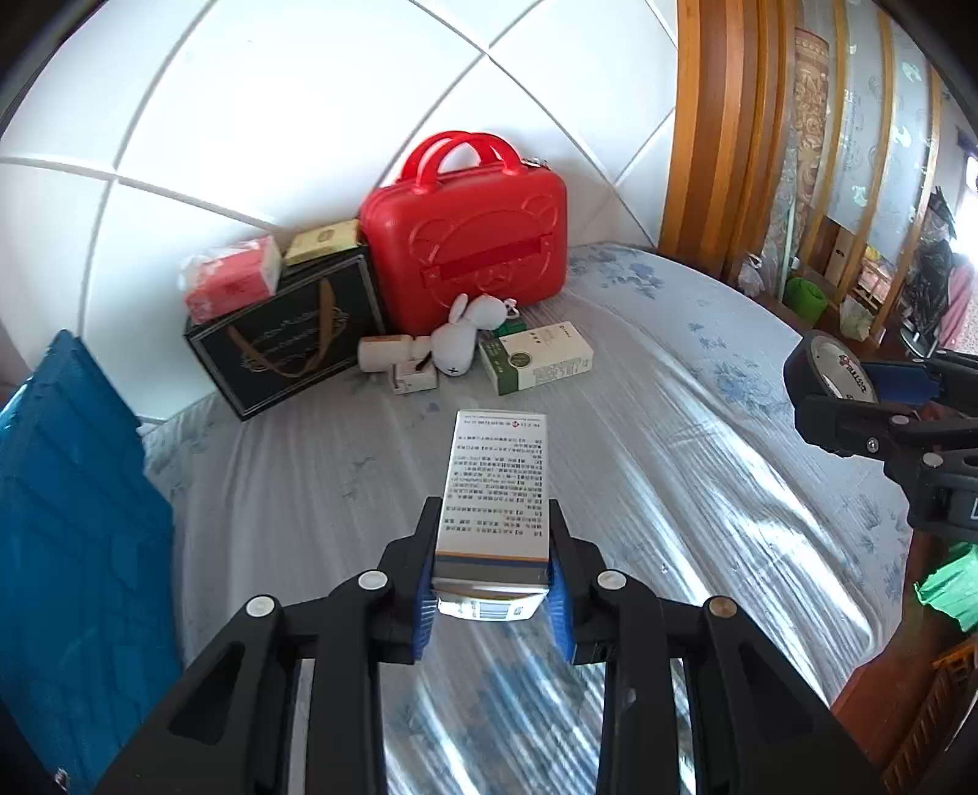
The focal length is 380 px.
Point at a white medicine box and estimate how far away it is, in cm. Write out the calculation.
Location: (497, 482)
Endpoints: (441, 512), (549, 519)
Apparent size = √((549 - 441)² + (519 - 512)²) = 108 px
True size ≈ 3.0 cm
Distance = focal length · true size / apparent size = 380 · 3.0 / 108 = 10.6 cm
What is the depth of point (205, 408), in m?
0.53
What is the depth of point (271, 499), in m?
0.41
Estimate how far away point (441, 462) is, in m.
0.43
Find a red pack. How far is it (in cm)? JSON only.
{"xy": [235, 279], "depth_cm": 34.0}
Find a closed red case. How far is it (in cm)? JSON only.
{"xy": [470, 232], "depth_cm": 45.4}
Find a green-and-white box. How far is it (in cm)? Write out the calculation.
Location: (536, 356)
Endpoints: (485, 369), (589, 343)
Apparent size = √((589 - 485)² + (369 - 343)²) = 107 px
True size ≈ 14.8 cm
Distance = focal length · true size / apparent size = 380 · 14.8 / 107 = 52.6 cm
